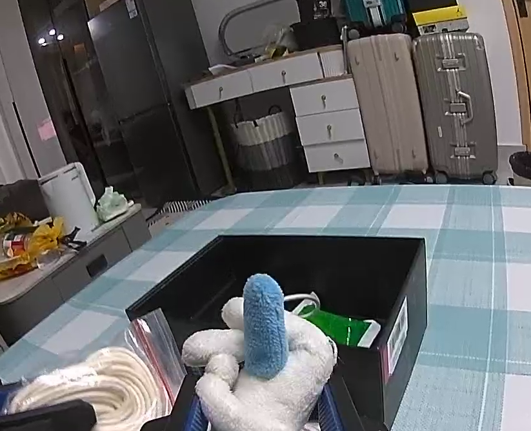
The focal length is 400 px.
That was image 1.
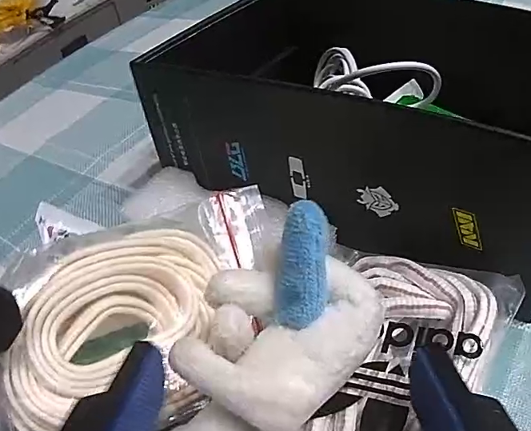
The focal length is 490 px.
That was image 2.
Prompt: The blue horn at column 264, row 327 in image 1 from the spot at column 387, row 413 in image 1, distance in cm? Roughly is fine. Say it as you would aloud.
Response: Thirteen centimetres.

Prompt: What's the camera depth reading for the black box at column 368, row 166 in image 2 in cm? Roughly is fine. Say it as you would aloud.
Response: Sixteen centimetres.

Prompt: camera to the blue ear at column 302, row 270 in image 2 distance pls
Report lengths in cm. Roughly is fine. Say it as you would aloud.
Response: Twelve centimetres.

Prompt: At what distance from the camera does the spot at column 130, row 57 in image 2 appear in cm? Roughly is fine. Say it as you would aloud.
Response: Forty-one centimetres.

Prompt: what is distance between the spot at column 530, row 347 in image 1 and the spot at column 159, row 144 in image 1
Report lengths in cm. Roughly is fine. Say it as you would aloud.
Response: Two hundred forty-seven centimetres.

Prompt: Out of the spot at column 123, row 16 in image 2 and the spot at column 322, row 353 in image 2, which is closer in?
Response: The spot at column 322, row 353 in image 2.

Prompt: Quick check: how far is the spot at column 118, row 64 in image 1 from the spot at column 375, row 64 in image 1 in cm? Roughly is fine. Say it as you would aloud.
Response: One hundred fifty-eight centimetres.

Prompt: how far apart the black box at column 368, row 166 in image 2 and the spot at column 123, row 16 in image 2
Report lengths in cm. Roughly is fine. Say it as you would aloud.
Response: One hundred ten centimetres.

